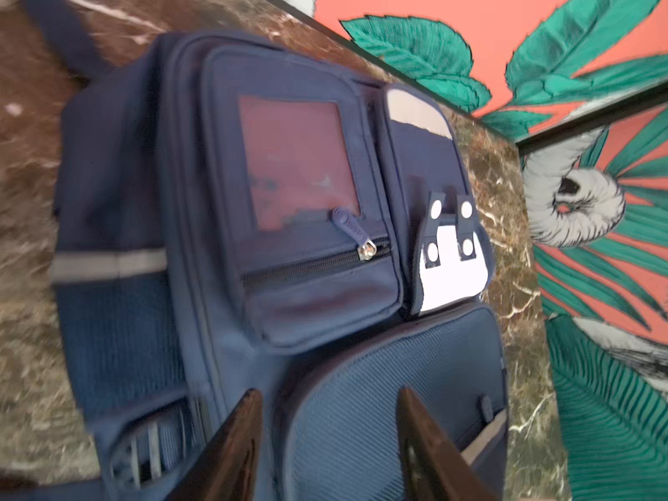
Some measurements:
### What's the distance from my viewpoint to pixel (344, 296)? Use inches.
approximately 7.5 inches

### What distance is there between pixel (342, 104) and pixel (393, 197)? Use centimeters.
approximately 8.2 centimeters

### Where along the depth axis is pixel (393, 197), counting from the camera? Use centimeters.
approximately 23.7 centimeters

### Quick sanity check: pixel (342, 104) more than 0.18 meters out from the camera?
yep

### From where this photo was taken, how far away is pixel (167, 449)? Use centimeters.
approximately 15.0 centimeters

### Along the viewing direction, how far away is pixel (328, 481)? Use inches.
approximately 6.5 inches

